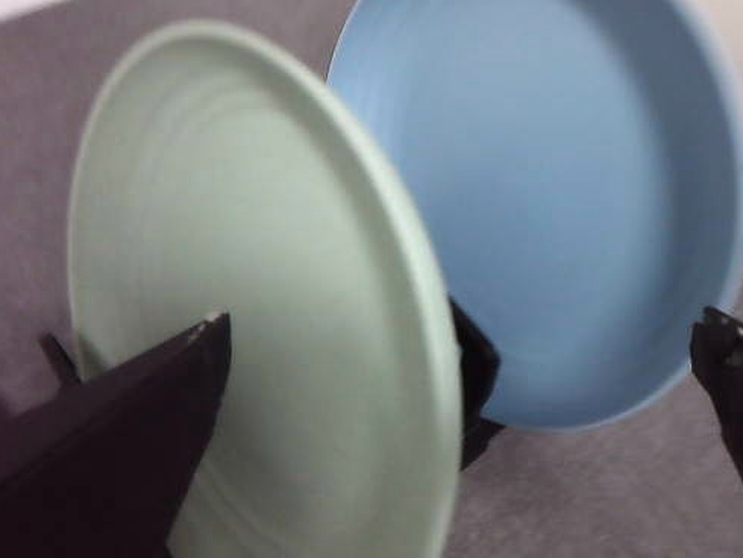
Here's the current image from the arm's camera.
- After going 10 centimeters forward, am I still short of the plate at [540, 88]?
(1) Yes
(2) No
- 1
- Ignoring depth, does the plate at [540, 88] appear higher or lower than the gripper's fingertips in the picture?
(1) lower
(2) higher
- 2
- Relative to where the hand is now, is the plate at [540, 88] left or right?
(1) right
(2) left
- 1
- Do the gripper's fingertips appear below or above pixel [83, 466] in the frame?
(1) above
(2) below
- 1
